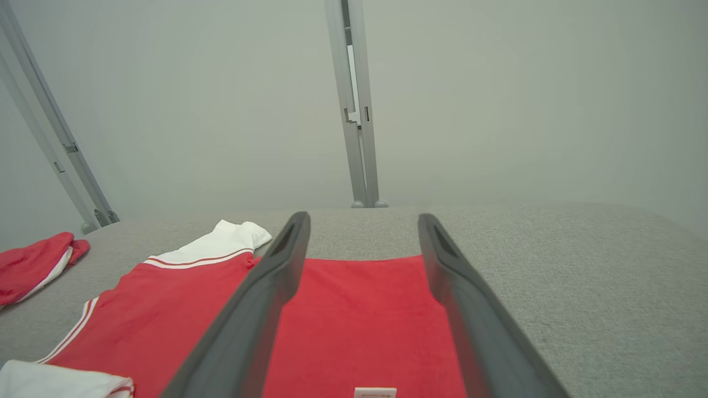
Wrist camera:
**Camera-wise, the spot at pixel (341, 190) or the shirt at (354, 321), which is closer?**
The shirt at (354, 321) is closest.

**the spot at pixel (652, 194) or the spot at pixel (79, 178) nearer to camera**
Looks like the spot at pixel (652, 194).

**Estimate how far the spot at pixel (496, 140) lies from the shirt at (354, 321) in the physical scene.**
~59.5 cm

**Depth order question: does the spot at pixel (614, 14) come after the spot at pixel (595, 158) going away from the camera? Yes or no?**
No

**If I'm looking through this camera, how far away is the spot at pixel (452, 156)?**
It's about 70.3 cm away.

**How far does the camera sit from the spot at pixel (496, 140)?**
The camera is 66.6 cm from the spot at pixel (496, 140).

